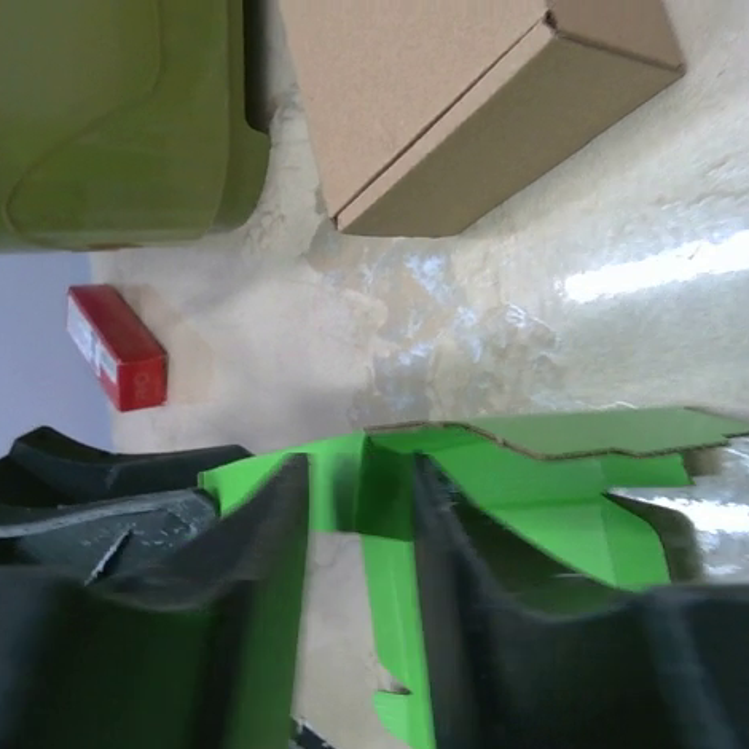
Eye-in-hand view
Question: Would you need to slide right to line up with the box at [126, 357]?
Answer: No.

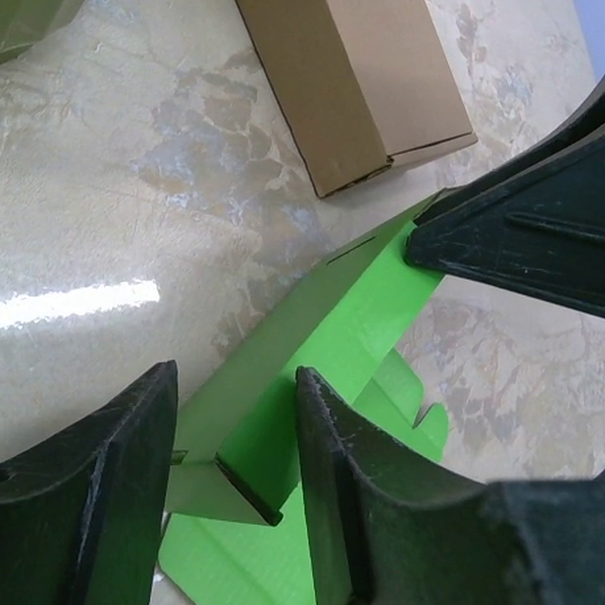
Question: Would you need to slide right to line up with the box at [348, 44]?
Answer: Yes.

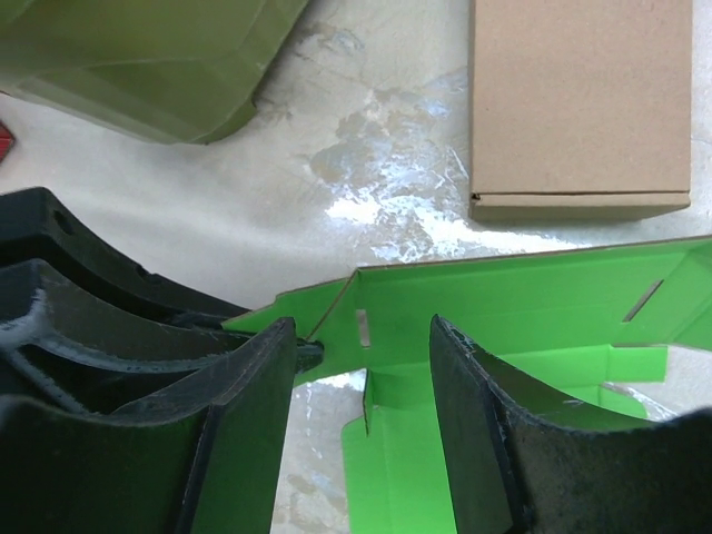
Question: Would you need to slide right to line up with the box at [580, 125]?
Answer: Yes.

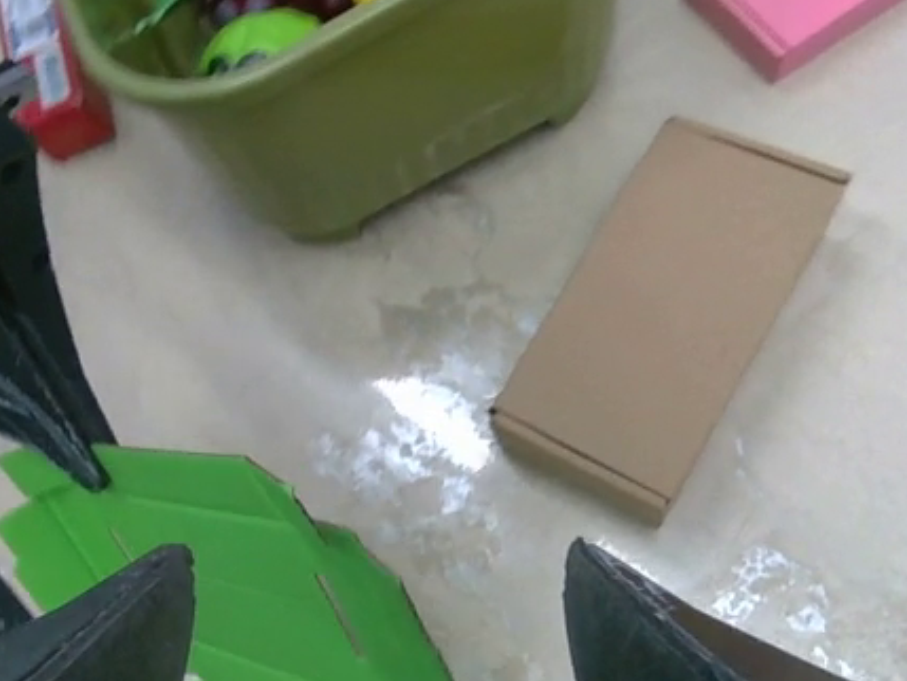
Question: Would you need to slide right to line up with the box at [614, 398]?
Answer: Yes.

